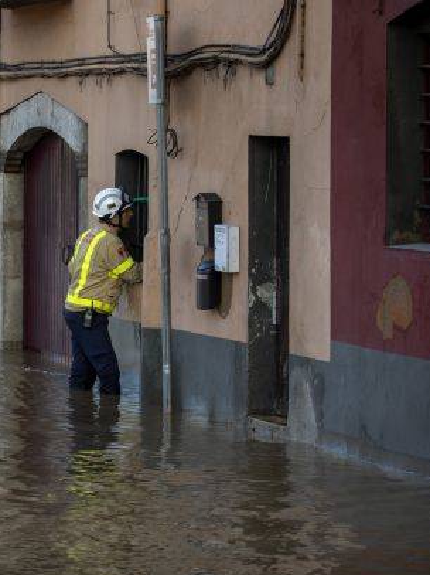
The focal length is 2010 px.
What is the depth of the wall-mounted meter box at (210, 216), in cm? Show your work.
Edges: (208, 192), (208, 248)
Physical size ~ 39.1 cm
Size in the image = 248 - 192 = 56 px
Distance from the camera = focal length * physical size / size in the image = 2010 * 39.1 / 56 = 1403.4 cm
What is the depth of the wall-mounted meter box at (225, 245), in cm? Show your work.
Edges: (226, 224), (226, 273)
Physical size ~ 33.5 cm
Size in the image = 273 - 224 = 49 px
Distance from the camera = focal length * physical size / size in the image = 2010 * 33.5 / 49 = 1374.2 cm
